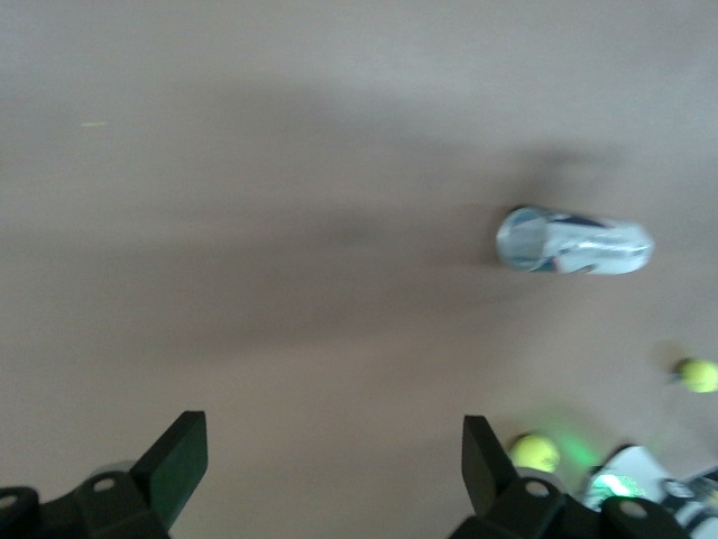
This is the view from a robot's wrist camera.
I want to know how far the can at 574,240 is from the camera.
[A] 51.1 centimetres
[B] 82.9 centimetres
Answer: A
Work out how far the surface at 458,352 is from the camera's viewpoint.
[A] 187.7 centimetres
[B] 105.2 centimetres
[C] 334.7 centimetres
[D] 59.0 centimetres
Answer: D
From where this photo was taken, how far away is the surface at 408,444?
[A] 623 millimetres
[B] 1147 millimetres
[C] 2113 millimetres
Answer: A
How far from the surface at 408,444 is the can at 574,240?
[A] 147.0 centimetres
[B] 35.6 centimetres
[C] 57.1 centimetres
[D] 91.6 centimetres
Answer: B
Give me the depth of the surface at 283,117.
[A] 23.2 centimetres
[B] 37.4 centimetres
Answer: B
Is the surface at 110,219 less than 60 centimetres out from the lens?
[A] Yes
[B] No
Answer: A
